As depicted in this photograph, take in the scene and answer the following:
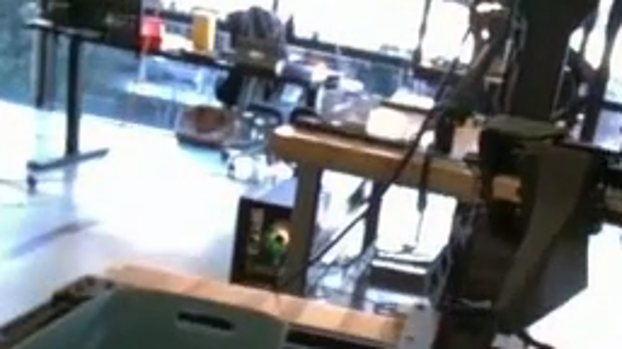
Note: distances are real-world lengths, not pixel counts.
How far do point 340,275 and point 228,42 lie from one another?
177.4 cm

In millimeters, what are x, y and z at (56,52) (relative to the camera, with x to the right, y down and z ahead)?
(-1348, -644, 4729)

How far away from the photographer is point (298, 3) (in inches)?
174.83

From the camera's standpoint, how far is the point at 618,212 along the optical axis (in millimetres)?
292

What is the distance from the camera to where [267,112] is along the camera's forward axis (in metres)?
4.250

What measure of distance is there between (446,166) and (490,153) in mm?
1604

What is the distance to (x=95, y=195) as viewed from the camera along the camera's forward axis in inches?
166.67

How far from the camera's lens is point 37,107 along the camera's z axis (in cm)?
473.8

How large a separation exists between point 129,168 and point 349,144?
2974mm

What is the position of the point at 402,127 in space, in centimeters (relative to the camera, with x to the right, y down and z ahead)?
(26.9, -13.2, 226.6)

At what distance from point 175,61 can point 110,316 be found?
385.4 centimetres

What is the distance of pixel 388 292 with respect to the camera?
2995mm

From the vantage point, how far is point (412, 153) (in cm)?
192.5

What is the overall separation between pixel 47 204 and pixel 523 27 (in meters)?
3.620

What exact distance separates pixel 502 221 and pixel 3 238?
3.362 metres

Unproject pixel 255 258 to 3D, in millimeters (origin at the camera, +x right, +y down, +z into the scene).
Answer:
(-174, 282, 2670)

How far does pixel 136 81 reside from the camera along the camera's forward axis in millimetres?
4614

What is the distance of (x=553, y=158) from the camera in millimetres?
294
